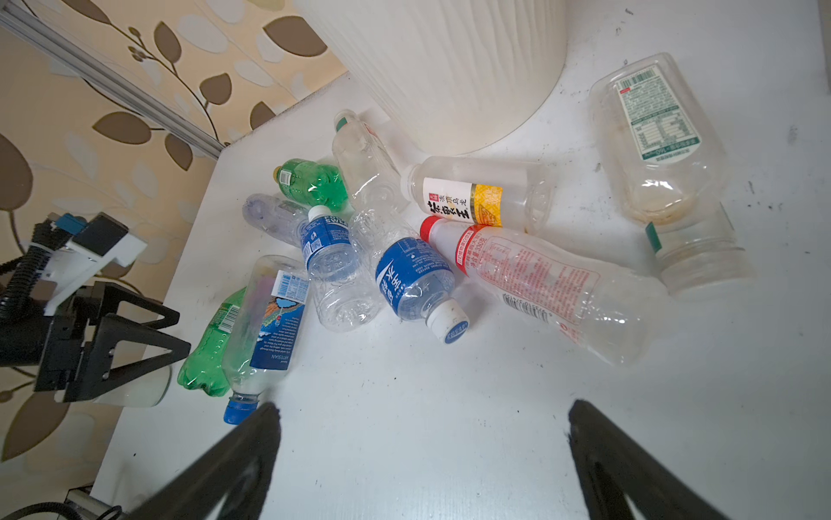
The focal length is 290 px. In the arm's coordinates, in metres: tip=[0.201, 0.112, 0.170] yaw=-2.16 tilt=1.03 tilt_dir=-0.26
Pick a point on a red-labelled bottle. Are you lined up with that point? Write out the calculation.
Red-labelled bottle: at (549, 278)
Where the gripper would land, going straight down: (526, 415)
Gap right in the picture ≈ 0.039 m
Gap up in the picture ≈ 0.074 m
Picture right, in the arm's axes = (cos(yaw), sin(yaw)) = (cos(-2.16), sin(-2.16)) = (-0.556, -0.831)
Picture up, in the arm's axes = (-sin(yaw), cos(yaw)) = (0.831, -0.556)
Move = gap right × picture right + gap up × picture up = 0.039 × (-0.556, -0.831) + 0.074 × (0.831, -0.556) = (0.040, -0.074) m
New position = tip + move = (0.201, 0.112) + (0.040, -0.074) = (0.241, 0.038) m
Length of the move = √(0.040² + (-0.074)²) = 0.084 m
Lined up (within 0.02 m)? 0.084 ≥ 0.02, so no
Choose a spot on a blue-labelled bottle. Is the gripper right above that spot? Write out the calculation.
Blue-labelled bottle: at (413, 278)
Where the gripper would land, going straight down: (526, 415)
Gap right in the picture ≈ -0.063 m
Gap up in the picture ≈ 0.095 m
Picture right, in the arm's axes = (cos(yaw), sin(yaw)) = (cos(-2.16), sin(-2.16)) = (-0.556, -0.831)
Picture up, in the arm's axes = (-sin(yaw), cos(yaw)) = (0.831, -0.556)
Move = gap right × picture right + gap up × picture up = -0.063 × (-0.556, -0.831) + 0.095 × (0.831, -0.556) = (0.114, 0.000) m
New position = tip + move = (0.201, 0.112) + (0.114, 0.000) = (0.315, 0.112) m
Length of the move = √(0.114² + 0.000²) = 0.114 m
Lined up (within 0.02 m)? 0.114 ≥ 0.02, so no
